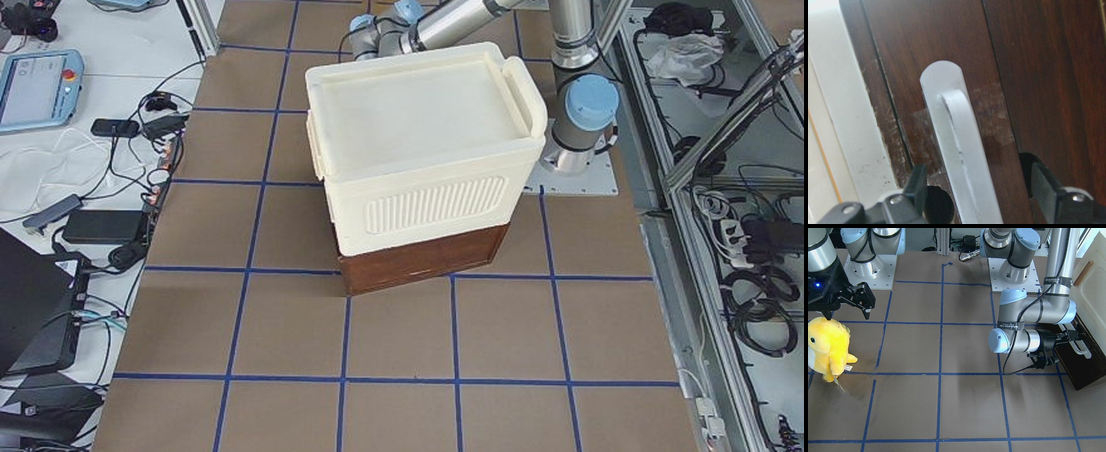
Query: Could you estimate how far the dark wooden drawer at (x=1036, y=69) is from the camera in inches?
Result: 6.9
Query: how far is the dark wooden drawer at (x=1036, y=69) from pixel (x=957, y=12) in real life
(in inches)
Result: 2.9
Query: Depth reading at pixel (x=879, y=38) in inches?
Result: 5.9
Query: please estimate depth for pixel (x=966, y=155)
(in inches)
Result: 5.1
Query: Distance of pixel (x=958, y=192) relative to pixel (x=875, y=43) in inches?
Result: 4.6
